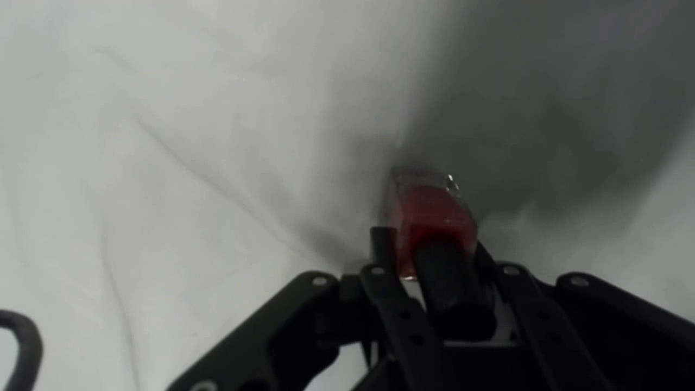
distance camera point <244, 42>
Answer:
Roughly 16.3 centimeters
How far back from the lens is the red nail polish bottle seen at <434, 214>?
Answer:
Roughly 14.2 centimeters
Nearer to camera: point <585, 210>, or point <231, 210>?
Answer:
Point <585, 210>
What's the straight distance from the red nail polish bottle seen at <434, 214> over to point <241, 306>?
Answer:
Roughly 13.6 centimeters
